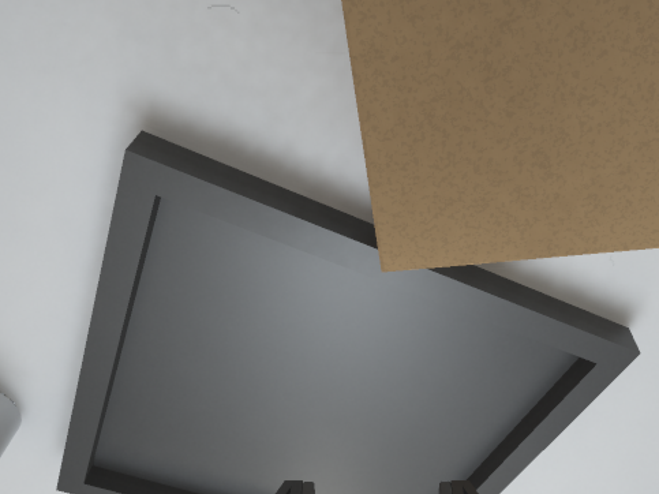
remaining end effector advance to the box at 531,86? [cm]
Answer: Around 3.4 centimeters to go.
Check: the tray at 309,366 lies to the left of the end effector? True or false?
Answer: True.
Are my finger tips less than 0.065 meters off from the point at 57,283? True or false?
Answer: False.
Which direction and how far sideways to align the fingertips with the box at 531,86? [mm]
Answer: Estimate: 27 millimeters right.
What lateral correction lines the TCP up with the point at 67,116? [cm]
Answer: Roughly 6.8 centimeters left.
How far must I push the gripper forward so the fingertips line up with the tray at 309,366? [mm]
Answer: The tray at 309,366 is 56 millimeters ahead.
